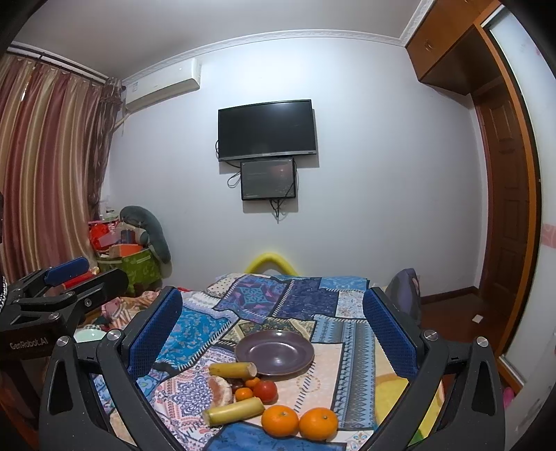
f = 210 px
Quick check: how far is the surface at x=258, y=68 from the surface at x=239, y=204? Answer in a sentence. My estimate is 1.19 m.
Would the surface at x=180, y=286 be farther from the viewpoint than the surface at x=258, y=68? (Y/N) Y.
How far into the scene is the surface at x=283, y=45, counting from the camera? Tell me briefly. Roughly 1.38 m.
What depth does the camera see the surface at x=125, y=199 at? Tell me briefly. Close to 1.76 m.
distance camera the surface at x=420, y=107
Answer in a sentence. Its depth is about 1.29 m.
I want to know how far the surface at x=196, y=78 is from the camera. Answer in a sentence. Its depth is about 1.45 m.
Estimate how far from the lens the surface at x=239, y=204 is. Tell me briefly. Around 1.62 m.
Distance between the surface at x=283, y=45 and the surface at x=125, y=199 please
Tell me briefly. Just about 2.08 m.
